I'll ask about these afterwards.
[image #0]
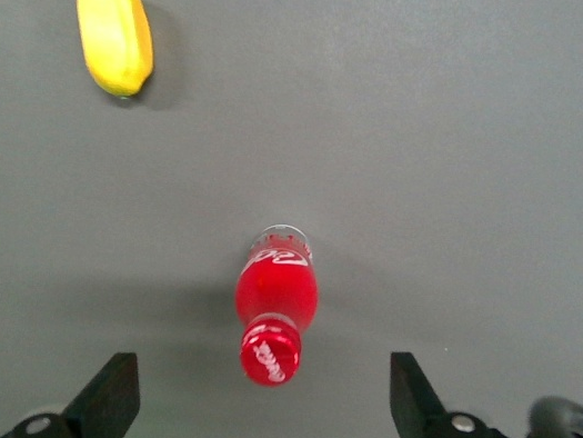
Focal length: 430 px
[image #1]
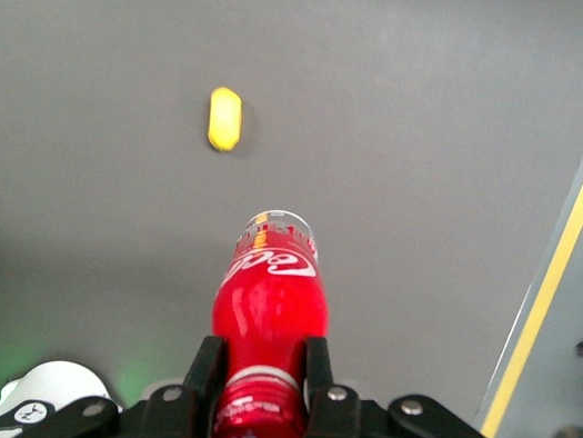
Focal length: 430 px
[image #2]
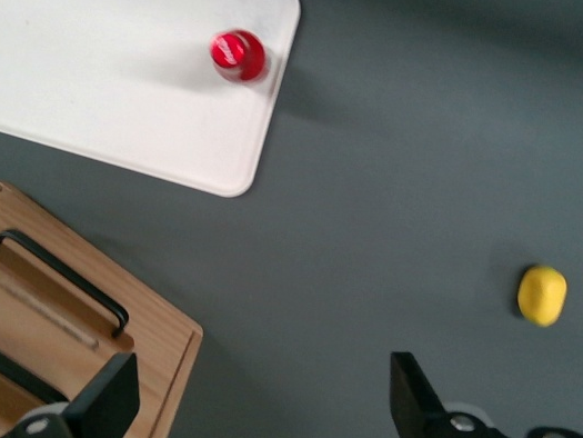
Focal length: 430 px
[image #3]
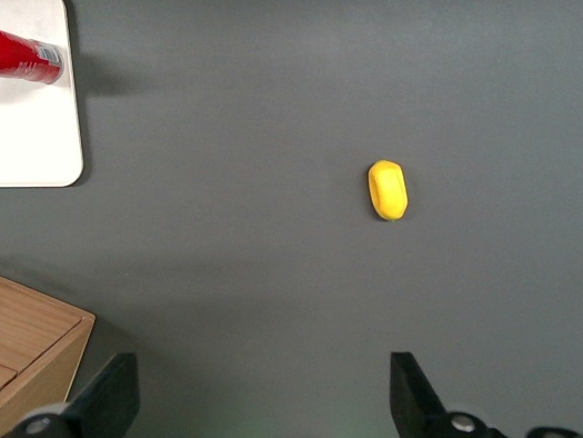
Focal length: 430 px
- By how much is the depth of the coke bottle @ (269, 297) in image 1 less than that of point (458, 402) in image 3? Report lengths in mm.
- 525mm
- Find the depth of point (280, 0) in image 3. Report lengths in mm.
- 550mm
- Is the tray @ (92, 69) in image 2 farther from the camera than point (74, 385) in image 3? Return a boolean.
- False
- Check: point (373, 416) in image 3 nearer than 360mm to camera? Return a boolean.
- False
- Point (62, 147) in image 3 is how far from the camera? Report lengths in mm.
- 592mm
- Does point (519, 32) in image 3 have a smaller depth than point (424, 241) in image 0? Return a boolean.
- False
